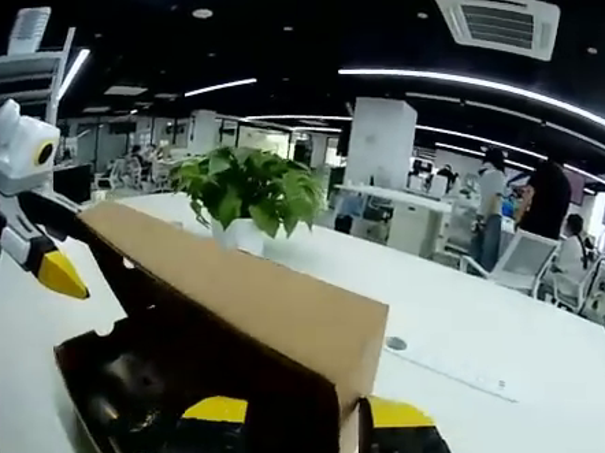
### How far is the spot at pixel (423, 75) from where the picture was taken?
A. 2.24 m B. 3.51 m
B

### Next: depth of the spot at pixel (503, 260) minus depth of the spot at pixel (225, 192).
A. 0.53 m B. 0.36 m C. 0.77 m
C

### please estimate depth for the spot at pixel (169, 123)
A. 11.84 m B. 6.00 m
B

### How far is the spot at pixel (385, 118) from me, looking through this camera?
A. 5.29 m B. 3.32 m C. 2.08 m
A

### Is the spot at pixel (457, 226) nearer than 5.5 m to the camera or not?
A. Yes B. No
A

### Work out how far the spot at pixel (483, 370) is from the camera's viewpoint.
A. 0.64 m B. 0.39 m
B

